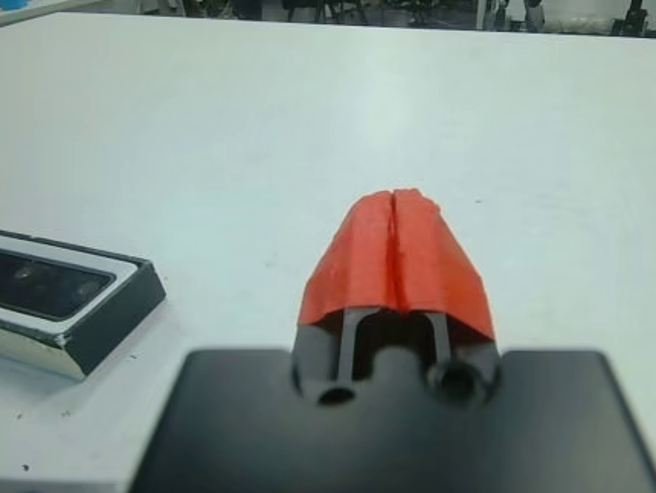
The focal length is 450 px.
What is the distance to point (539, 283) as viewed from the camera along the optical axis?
0.196 m

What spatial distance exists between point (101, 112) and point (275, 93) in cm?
15.6

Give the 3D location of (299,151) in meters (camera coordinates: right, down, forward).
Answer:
(-0.020, -0.069, 0.336)

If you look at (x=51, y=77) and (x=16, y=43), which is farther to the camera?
(x=16, y=43)

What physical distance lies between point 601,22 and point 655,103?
3281mm

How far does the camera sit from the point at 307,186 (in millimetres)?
292

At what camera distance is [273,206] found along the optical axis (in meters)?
0.276

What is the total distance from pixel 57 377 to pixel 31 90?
17.39 inches

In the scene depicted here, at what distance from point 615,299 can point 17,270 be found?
0.259 m

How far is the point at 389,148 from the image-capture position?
1.076 feet

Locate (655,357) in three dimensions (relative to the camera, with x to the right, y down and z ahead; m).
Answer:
(0.122, 0.042, 0.156)

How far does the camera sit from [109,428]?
168 millimetres

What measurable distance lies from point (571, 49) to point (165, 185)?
0.476m

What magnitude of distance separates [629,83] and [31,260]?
1.581 feet

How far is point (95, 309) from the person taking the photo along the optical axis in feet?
0.617

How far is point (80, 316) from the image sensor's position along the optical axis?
18.5 cm

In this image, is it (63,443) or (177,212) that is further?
(177,212)

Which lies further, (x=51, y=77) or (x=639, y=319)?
(x=51, y=77)

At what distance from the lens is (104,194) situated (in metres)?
0.311

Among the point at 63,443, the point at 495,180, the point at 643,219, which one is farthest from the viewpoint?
the point at 495,180

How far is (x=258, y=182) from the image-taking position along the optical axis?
1.000 ft

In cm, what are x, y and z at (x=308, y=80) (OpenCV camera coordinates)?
(-1.9, -17.3, 47.8)

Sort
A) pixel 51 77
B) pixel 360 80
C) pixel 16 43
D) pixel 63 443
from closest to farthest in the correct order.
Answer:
1. pixel 63 443
2. pixel 360 80
3. pixel 51 77
4. pixel 16 43
